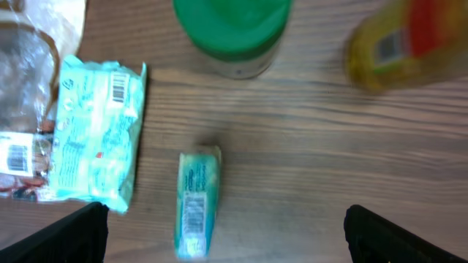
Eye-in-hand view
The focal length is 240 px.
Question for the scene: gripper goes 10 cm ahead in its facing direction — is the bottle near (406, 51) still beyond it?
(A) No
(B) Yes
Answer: (A) No
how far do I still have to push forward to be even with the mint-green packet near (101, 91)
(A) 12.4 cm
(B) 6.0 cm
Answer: (A) 12.4 cm
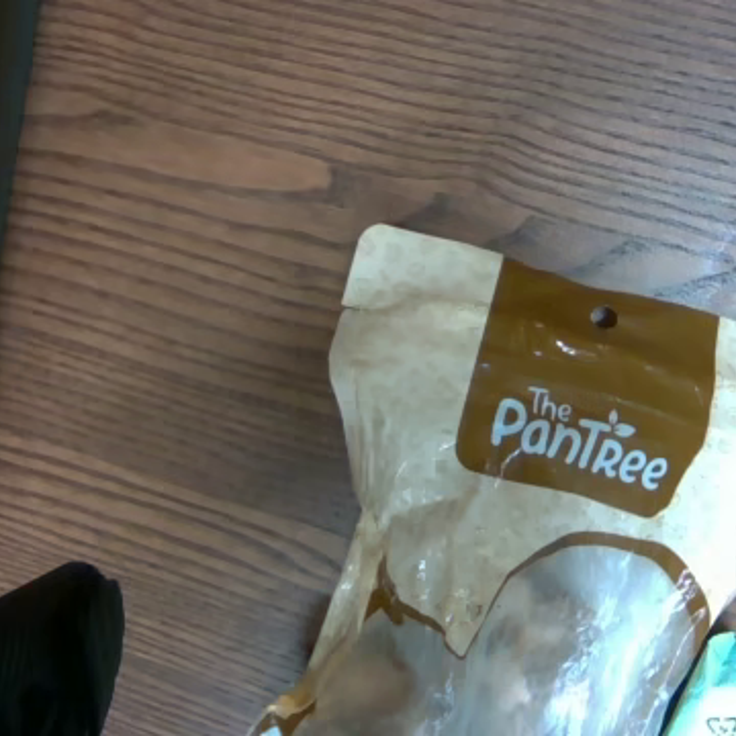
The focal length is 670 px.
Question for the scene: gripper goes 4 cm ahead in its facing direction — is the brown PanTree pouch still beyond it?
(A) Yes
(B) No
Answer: (A) Yes
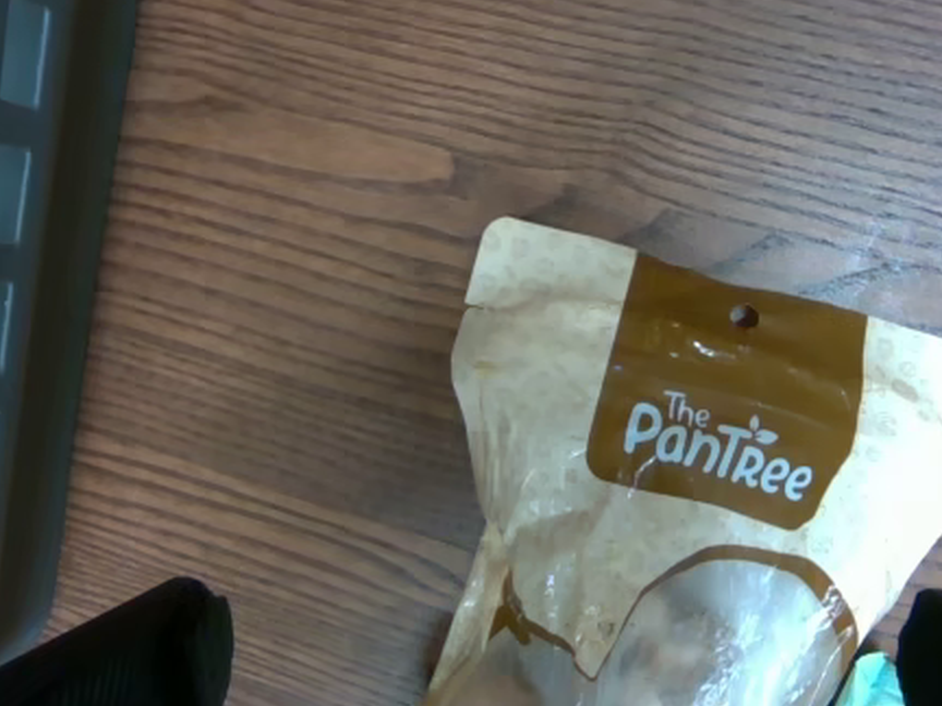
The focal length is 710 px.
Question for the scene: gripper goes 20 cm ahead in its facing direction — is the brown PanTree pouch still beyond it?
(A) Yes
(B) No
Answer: (B) No
